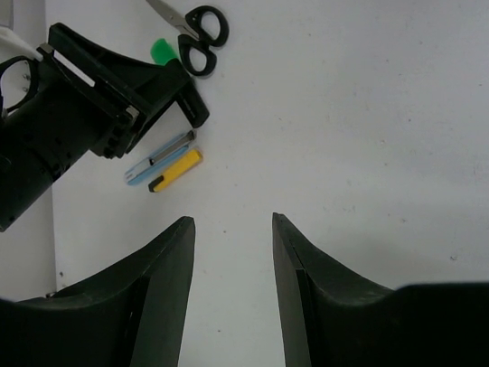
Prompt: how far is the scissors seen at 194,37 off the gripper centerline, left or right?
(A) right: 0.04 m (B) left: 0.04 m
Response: (B)

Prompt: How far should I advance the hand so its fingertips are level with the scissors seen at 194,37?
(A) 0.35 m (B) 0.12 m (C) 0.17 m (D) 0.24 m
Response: (D)

